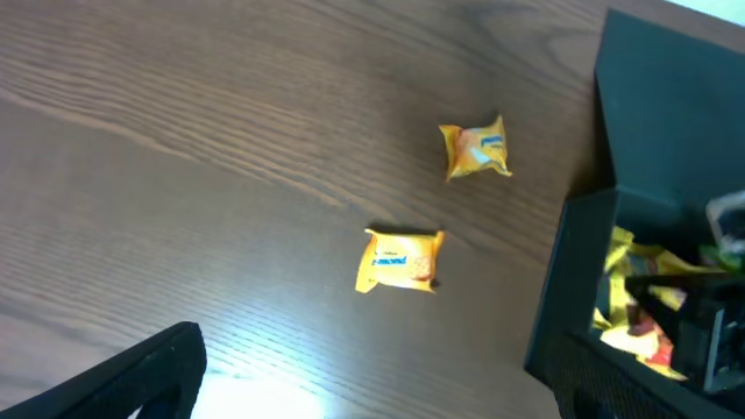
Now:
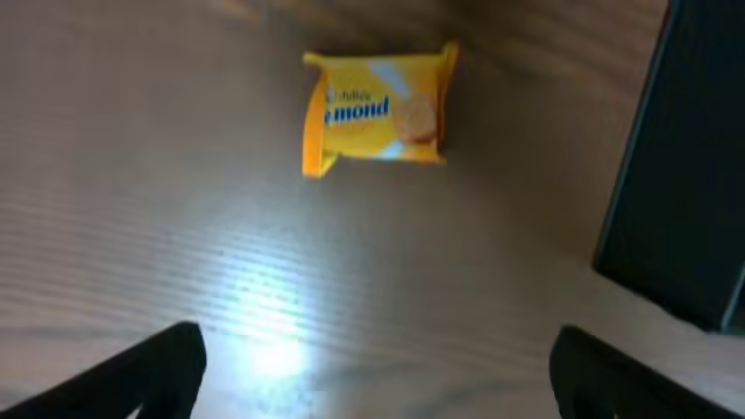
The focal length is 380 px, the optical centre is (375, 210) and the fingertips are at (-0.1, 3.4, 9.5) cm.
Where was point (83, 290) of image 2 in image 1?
[216, 343]
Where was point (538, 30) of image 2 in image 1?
[488, 226]
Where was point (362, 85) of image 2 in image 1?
[394, 248]
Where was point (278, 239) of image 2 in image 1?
[334, 326]
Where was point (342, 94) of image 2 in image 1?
[383, 251]
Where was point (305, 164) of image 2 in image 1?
[357, 285]
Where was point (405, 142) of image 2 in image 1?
[413, 279]
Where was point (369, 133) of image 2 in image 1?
[394, 273]
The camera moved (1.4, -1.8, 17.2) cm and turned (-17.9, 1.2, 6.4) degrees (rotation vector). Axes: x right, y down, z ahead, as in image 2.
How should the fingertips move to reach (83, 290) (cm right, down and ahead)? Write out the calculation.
Same point in image 1: (216, 343)
Lens distortion: small
With the camera's turn undone = (216, 343) rotated by (17.9, -1.2, -6.4) degrees = (225, 236)
Shift in x = 225 - 83 = 142 px
Pixels from centre = 225 - 375 = -150 px
Depth = (focal length * move right - pixels from centre * move ahead) / shift = (380 * 1.4 - (-150) * 17.2) / 142 = (532 - (-2580)) / 142 = 3112 / 142 = 21.9 cm
Right of the camera: about -17.1 cm
Down from the camera: about 4.7 cm
From the fingertips = (right, down, depth) - fingertips = (-17.1, 4.7, 21.9) - (-0.1, 3.4, 9.5) = (-17.0, 1.3, 12.4) cm
Between the fingers? no
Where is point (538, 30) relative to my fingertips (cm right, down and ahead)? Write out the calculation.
Same point in image 1: (488, 226)
Lens distortion: small
With the camera's turn undone = (488, 226) rotated by (17.9, -1.2, -6.4) degrees = (478, 92)
Shift in y = 92 - 30 = 62 px
Pixels from centre = 92 - 210 = -118 px
Depth = (focal length * move down - pixels from centre * move ahead) / shift = (380 * (-1.8) - (-118) * 17.2) / 62 = (-684 - (-2029.6)) / 62 = 1345.6 / 62 = 21.7 cm
Right of the camera: about 9.5 cm
Down from the camera: about -10.4 cm
From the fingertips = (right, down, depth) - fingertips = (9.5, -10.4, 21.7) - (-0.1, 3.4, 9.5) = (9.6, -13.8, 12.2) cm
Between the fingers? no
